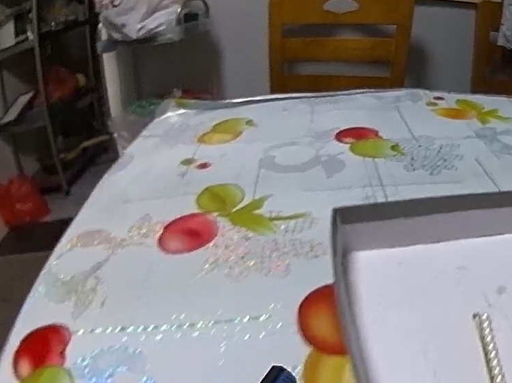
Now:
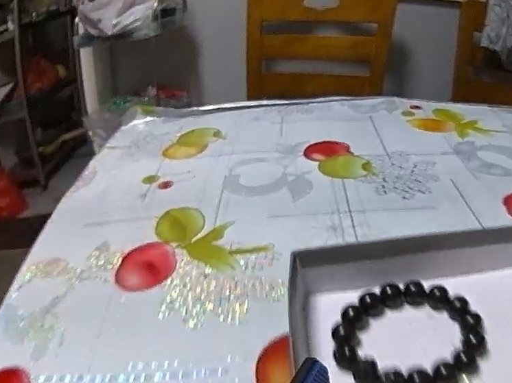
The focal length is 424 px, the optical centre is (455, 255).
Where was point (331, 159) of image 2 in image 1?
[361, 142]
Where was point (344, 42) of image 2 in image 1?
[363, 43]
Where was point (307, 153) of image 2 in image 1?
[338, 137]
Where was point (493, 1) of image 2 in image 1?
[508, 1]
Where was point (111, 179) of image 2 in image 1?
[148, 163]
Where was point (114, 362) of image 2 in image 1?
[158, 314]
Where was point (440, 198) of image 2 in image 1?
[466, 174]
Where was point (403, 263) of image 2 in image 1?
[435, 222]
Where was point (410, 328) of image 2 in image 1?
[443, 279]
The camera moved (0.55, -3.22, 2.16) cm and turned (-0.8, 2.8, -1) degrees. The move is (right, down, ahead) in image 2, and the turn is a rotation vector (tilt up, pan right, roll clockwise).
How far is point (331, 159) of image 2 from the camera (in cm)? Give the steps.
In image 1: (361, 142)
Lens distortion: too large to triangulate
Estimated depth ≈ 40.7 cm
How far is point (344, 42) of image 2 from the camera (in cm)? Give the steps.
In image 1: (363, 43)
Lens distortion: too large to triangulate
Estimated depth ≈ 101.8 cm
